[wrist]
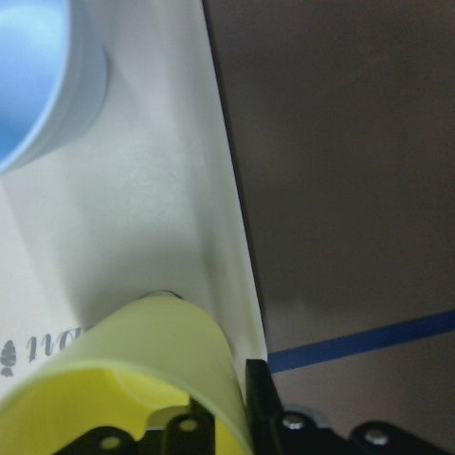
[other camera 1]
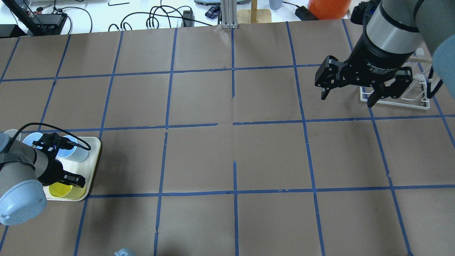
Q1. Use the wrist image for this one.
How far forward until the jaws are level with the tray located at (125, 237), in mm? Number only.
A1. 30

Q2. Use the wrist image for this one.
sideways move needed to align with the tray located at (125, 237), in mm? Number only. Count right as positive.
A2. -42

